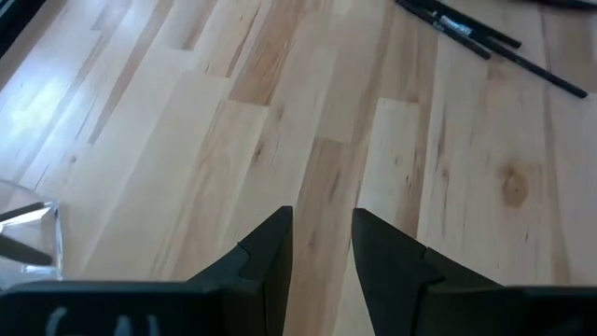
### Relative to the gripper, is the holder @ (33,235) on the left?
yes

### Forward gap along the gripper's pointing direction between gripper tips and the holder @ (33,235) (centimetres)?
9.1 cm

